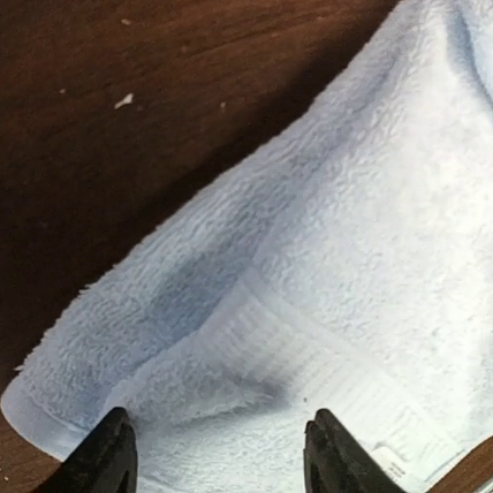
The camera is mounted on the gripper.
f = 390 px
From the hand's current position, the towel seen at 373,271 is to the right.
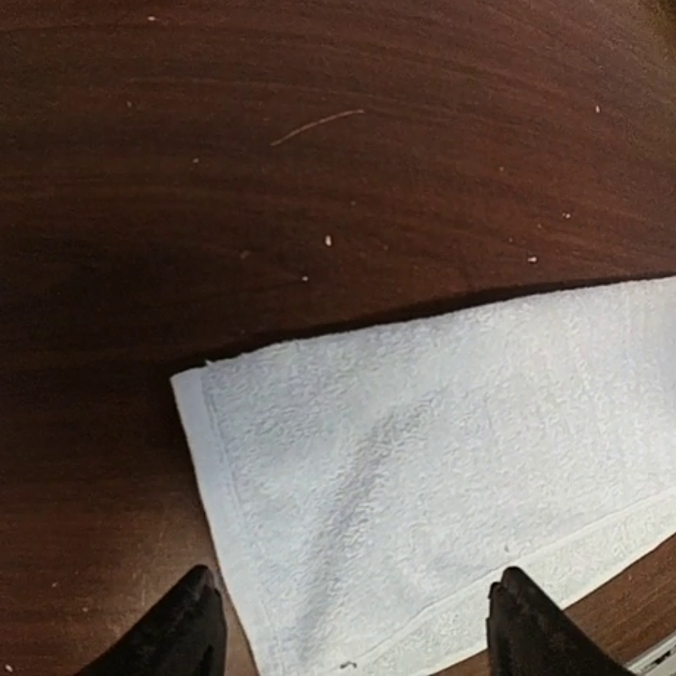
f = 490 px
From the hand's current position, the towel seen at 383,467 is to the right.
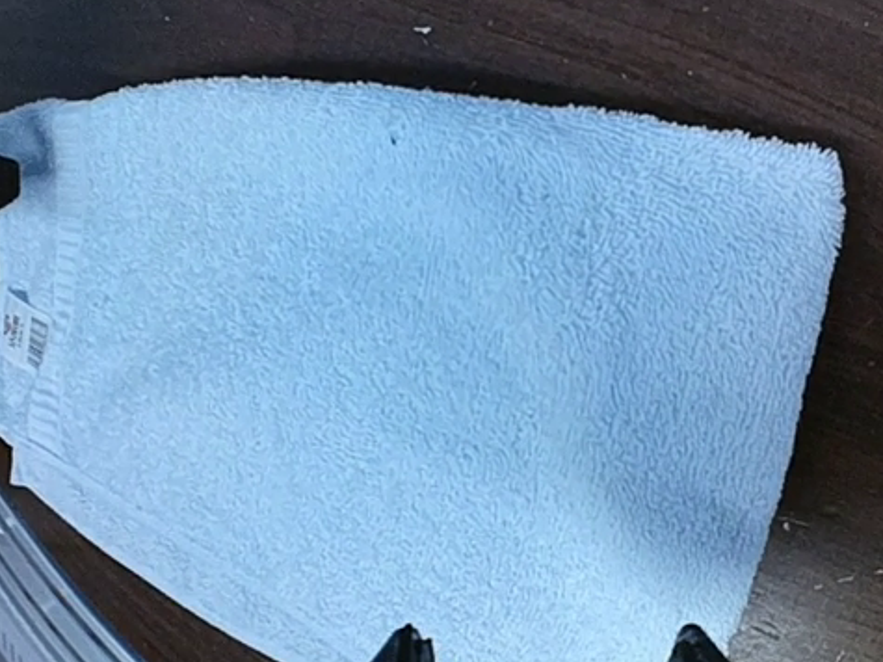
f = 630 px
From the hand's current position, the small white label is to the left.
